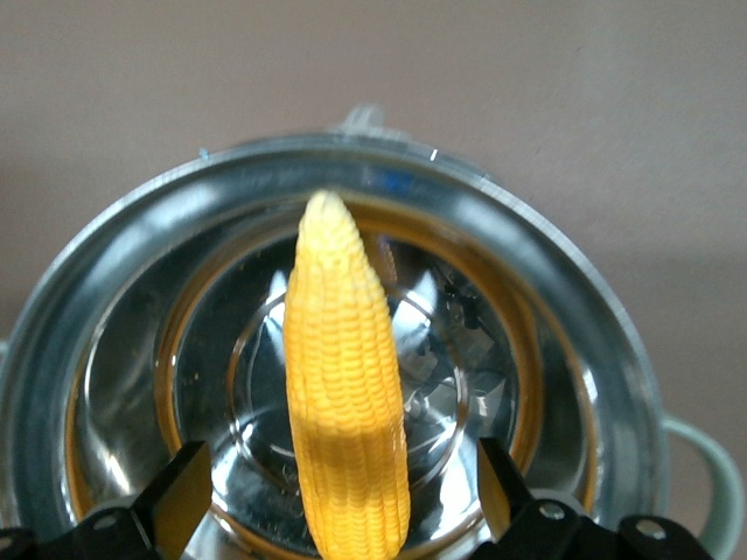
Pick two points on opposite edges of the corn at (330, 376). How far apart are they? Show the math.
Actual size ~ 4.4 cm
Opposite edges: (286, 380), (399, 371)
Apparent size = sqrt((399 - 286)**2 + (380 - 371)**2) = 113 px
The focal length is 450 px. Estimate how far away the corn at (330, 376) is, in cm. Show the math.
Depth = focal length * actual size / apparent size = 450 * 4.4 / 113 = 17.5 cm
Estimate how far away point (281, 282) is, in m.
0.216
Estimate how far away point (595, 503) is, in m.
0.177
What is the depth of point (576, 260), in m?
0.205
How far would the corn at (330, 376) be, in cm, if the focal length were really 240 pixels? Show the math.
Depth = focal length * actual size / apparent size = 240 * 4.4 / 113 = 9.3 cm
